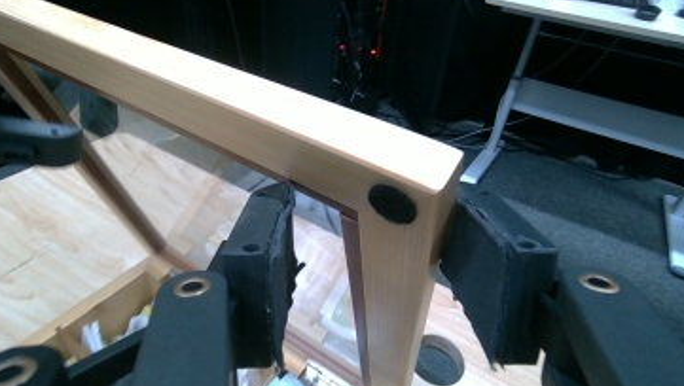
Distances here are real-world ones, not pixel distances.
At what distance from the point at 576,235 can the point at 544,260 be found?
171.9 cm

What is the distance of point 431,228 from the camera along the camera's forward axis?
0.267ft

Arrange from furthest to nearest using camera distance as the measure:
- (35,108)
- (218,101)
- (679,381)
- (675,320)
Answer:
1. (675,320)
2. (35,108)
3. (218,101)
4. (679,381)

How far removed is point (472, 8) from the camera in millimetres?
1503

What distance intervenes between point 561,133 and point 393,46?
91.8cm

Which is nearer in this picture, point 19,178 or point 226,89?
point 226,89

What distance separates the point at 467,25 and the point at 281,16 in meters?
0.691

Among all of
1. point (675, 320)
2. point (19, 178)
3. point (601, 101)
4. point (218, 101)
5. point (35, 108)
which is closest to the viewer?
point (218, 101)

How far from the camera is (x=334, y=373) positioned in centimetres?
26.8

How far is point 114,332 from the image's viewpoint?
0.317m

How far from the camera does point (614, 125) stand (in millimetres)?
1689

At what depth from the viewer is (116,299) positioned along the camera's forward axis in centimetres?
31.1

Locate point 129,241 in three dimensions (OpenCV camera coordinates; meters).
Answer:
(-0.232, 0.053, 0.446)

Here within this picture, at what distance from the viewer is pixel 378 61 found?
2.061 meters

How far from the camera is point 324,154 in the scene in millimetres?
82

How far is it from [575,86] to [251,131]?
203.8 cm

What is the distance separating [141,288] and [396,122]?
189.2 cm

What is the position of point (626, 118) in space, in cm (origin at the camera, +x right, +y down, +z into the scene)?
(115.6, -30.5, 167.8)

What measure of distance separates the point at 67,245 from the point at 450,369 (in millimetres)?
405

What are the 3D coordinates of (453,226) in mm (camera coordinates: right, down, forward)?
(25, 7, 92)

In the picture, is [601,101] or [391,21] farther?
[391,21]

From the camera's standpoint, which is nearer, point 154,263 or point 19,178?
point 154,263

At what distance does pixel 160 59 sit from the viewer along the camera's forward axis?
0.106m
